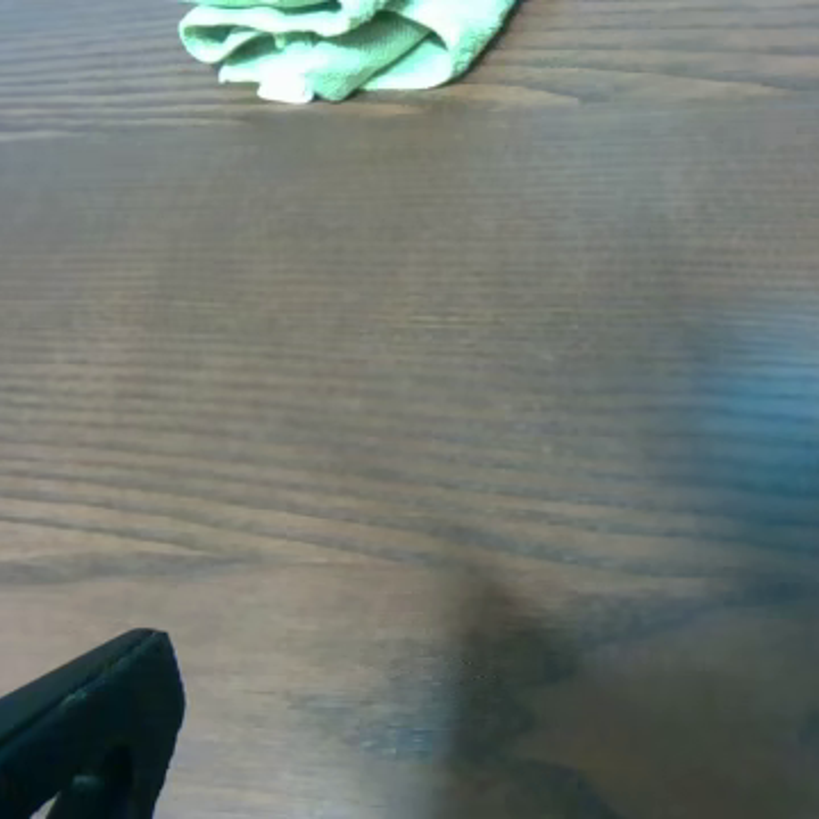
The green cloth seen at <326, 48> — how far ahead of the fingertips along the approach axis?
245 mm along the approach axis.
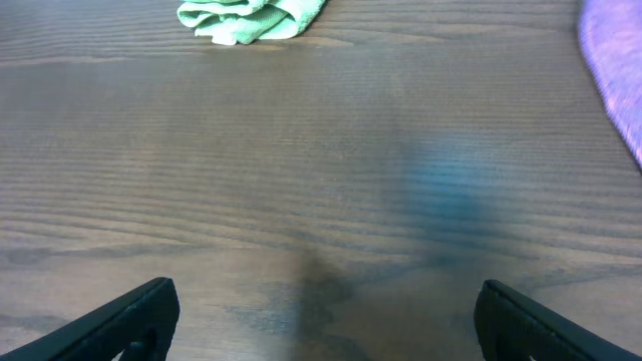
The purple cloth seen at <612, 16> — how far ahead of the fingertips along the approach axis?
209 mm along the approach axis.
